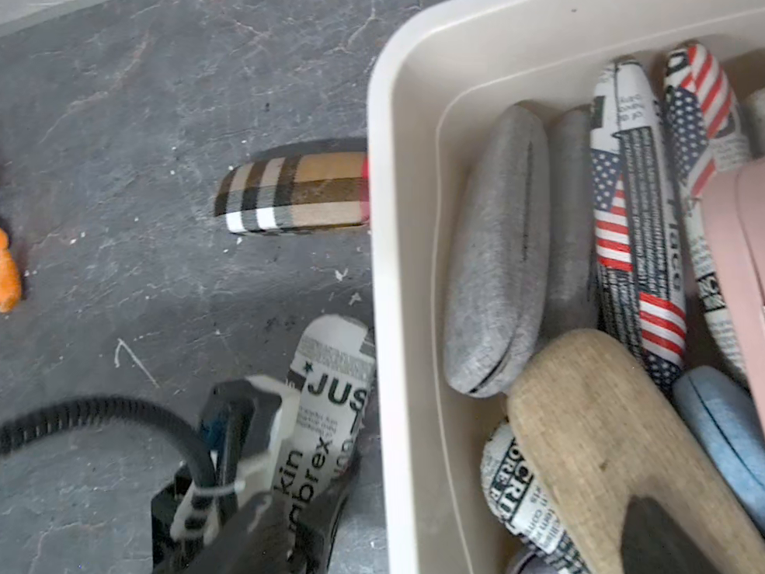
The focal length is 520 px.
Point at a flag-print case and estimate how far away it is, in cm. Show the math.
Pixel: (639, 264)
Endpoints: (595, 230), (678, 224)
Size in the image = sqrt((678 - 595)^2 + (230 - 224)^2) = 83 px
True size: about 3.8 cm
Depth = focal length * true size / size in the image = 520 * 3.8 / 83 = 23.8 cm
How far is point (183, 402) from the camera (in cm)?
45.9
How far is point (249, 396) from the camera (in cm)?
28.6
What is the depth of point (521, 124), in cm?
28.4
